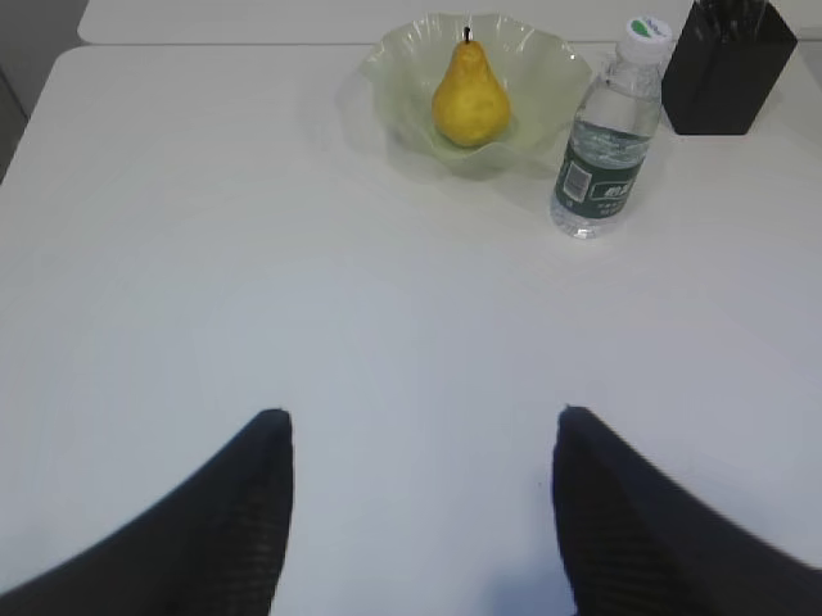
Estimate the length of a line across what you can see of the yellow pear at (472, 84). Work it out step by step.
Physical size: about 6.4 cm
Edges: (432, 105), (495, 73)
Size in the image = sqrt((495 - 432)^2 + (105 - 73)^2) = 71 px
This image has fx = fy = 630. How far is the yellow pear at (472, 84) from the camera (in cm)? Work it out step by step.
Depth = focal length * physical size / size in the image = 630 * 6.4 / 71 = 56.8 cm
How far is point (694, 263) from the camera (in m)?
0.533
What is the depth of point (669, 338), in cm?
48.6
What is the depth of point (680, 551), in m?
0.073
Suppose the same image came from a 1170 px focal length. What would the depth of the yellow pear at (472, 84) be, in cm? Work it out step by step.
Depth = focal length * physical size / size in the image = 1170 * 6.4 / 71 = 105.5 cm
